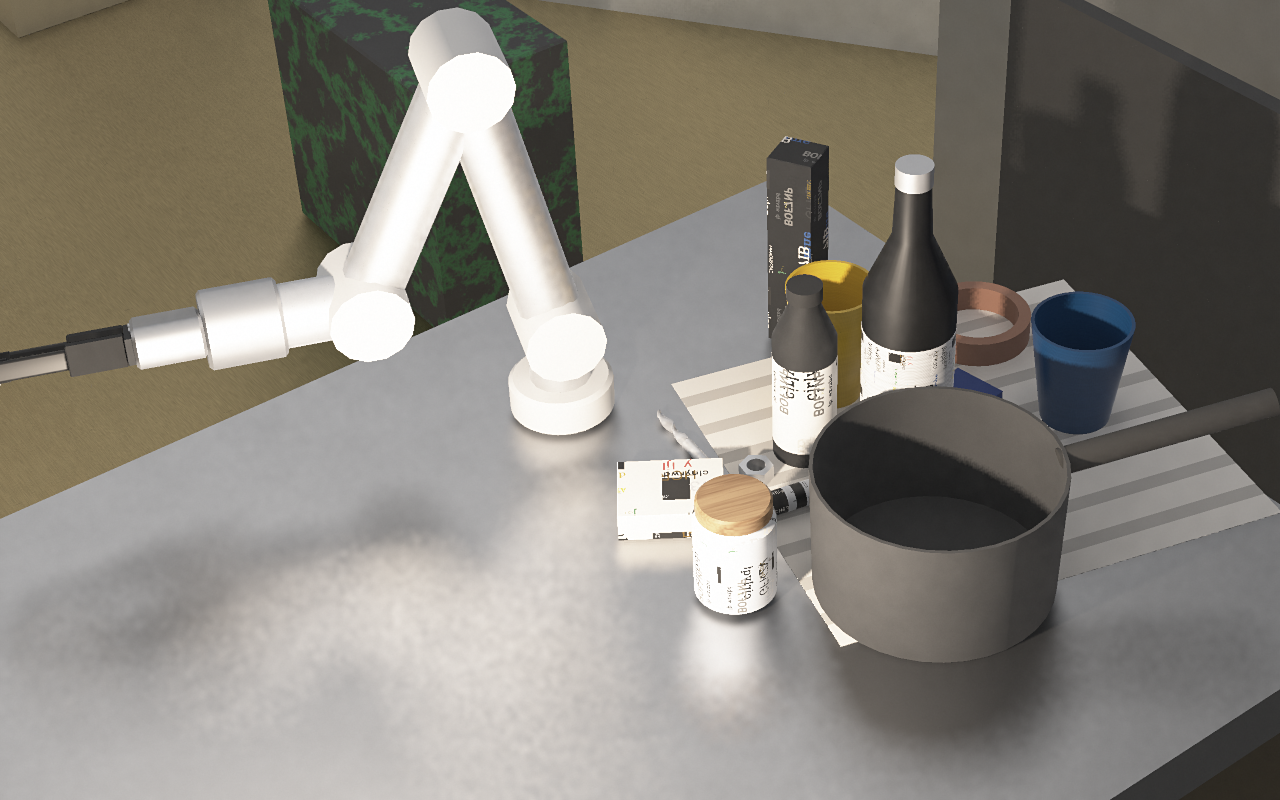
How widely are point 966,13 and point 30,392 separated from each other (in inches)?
62.50

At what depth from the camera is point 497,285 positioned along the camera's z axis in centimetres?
364.7

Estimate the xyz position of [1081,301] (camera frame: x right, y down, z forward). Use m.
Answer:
(0.378, -0.084, 1.922)

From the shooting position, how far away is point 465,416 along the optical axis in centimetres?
198.3

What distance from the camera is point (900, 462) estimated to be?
1.839 m

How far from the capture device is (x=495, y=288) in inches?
143.62

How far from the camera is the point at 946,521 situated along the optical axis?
1.837 m

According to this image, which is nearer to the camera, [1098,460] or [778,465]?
[1098,460]

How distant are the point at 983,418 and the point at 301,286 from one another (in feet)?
1.858

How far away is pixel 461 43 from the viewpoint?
67.93 inches

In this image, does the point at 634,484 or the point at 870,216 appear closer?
the point at 634,484

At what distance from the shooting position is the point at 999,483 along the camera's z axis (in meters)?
1.828

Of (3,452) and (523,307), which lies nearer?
(523,307)

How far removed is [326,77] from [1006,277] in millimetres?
1460

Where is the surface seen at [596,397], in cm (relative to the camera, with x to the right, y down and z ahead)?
(-3.8, -0.2, 194.3)

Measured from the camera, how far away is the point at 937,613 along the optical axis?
1683 millimetres

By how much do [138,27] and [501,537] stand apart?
296.4 cm
